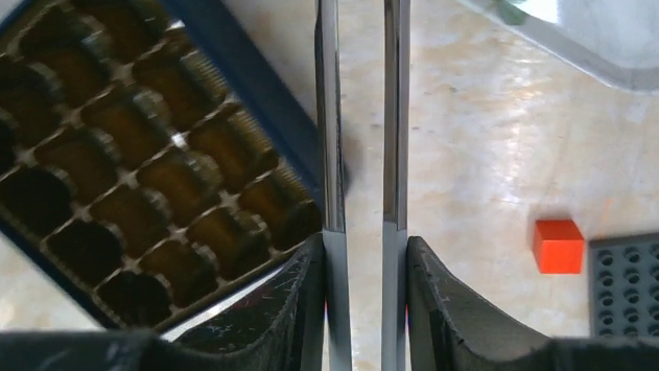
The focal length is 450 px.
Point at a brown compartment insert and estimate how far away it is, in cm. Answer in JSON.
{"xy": [173, 260], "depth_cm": 30.1}
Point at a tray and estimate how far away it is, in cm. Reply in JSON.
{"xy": [127, 130], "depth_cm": 25.9}
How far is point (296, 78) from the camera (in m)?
0.27
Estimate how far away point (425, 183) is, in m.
0.29
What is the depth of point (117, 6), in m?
0.24
